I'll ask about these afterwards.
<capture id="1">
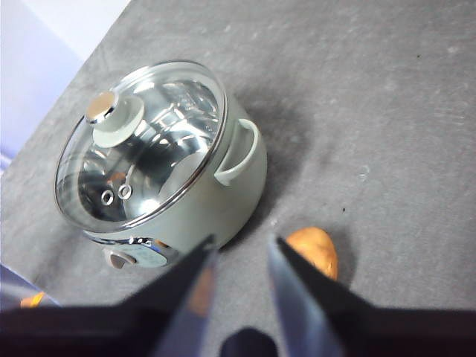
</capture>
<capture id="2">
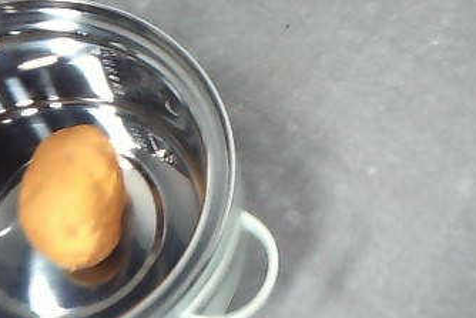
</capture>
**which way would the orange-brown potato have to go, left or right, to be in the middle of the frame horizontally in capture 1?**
Left.

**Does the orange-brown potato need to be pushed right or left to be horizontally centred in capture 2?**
Right.

